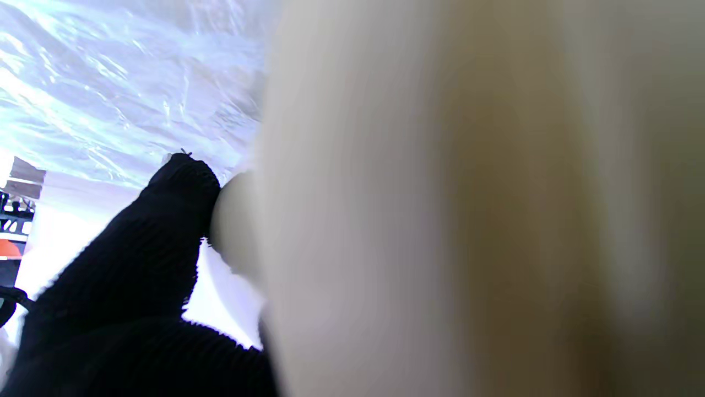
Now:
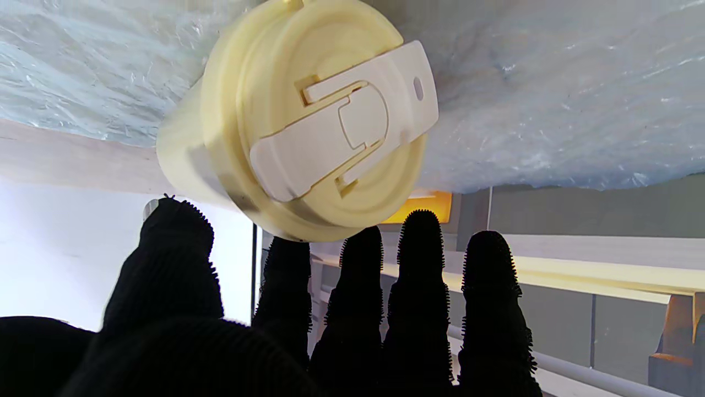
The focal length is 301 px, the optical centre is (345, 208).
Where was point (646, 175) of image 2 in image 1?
out of view
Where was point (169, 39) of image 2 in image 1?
[203, 22]
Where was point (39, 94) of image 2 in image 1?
[70, 139]
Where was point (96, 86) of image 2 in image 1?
[127, 126]
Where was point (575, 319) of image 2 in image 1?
out of view
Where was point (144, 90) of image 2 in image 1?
[186, 128]
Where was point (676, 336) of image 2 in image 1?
out of view
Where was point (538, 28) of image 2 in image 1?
out of view
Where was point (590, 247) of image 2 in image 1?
out of view
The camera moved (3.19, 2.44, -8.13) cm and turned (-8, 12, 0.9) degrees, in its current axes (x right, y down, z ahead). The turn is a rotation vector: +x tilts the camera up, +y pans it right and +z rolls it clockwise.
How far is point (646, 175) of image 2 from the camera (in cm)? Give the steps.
Match in image 1: out of view, so can't triangulate
Estimated depth ≈ 32.0 cm
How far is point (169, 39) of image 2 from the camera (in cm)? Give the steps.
Match in image 1: (203, 22)
Lens distortion: small
With the camera's turn undone = (203, 22) rotated by (8, -12, -0.9) degrees = (88, -74)
Shift in y = -74 − 39 = -113 px
Pixels from centre = -74 − 208 = -282 px
Depth = (focal length × move down − pixels from centre × move ahead) / shift = (301 × 2.44 − (-282) × (-8.13)) / (-113) = (734.44 − 2292.66) / (-113) = -1558.22 / (-113) = 13.8 cm
